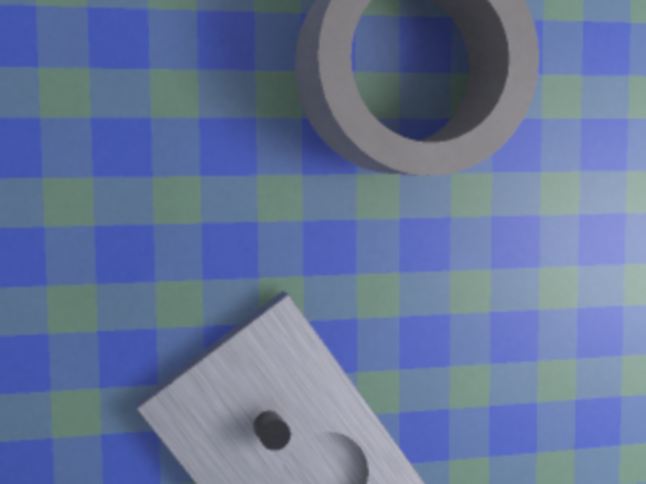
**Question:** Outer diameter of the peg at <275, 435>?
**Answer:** 1.5 cm

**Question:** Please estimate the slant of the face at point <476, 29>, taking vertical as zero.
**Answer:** 0 degrees

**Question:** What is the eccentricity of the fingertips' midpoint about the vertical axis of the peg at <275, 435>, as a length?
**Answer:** 9.5 cm

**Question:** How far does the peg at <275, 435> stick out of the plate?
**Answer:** 1.8 cm

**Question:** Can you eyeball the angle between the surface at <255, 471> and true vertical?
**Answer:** 90 degrees

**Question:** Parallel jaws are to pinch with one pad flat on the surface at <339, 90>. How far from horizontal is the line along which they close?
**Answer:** 90 degrees

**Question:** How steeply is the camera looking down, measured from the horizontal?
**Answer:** 75 degrees

